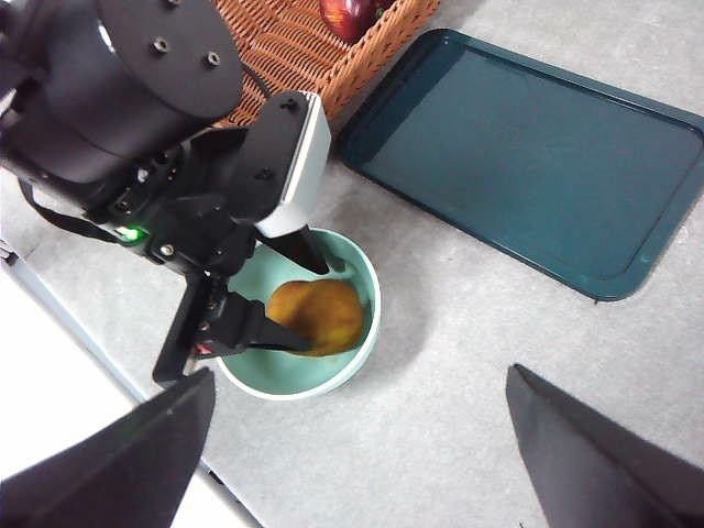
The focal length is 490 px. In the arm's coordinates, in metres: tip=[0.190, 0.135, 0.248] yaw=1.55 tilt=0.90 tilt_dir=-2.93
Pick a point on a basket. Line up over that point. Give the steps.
Basket: pixel (309, 50)
Going straight down, the gripper lands at: (458, 473)
Offset right in the picture ≈ -0.109 m
Offset up in the picture ≈ 0.384 m
Picture right, in the arm's axes = (cos(yaw), sin(yaw)) = (cos(1.55), sin(1.55)) = (0.021, 1.000)
Picture up, in the arm's axes = (-sin(yaw), cos(yaw)) = (-1.000, 0.021)
Move = offset right × picture right + offset up × picture up = -0.109 × (0.021, 1.000) + 0.384 × (-1.000, 0.021) = (-0.386, -0.101) m
Target = tip + move = (0.190, 0.135) + (-0.386, -0.101) = (-0.196, 0.034) m
Distance to move = √((-0.386)² + (-0.101)²) = 0.399 m
Already lined up (within 0.02 m)? 0.399 ≥ 0.02, so no
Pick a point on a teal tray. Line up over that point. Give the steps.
Teal tray: pixel (528, 155)
Going straight down, the gripper lands at: (458, 473)
Offset right in the picture ≈ 0.075 m
Offset up in the picture ≈ 0.229 m
Picture right, in the arm's axes = (cos(yaw), sin(yaw)) = (cos(1.55), sin(1.55)) = (0.021, 1.000)
Picture up, in the arm's axes = (-sin(yaw), cos(yaw)) = (-1.000, 0.021)
Move = offset right × picture right + offset up × picture up = 0.075 × (0.021, 1.000) + 0.229 × (-1.000, 0.021) = (-0.227, 0.080) m
Target = tip + move = (0.190, 0.135) + (-0.227, 0.080) = (-0.037, 0.215) m
Distance to move = √((-0.227)² + 0.080²) = 0.241 m
Already lined up (within 0.02 m)? 0.241 ≥ 0.02, so no
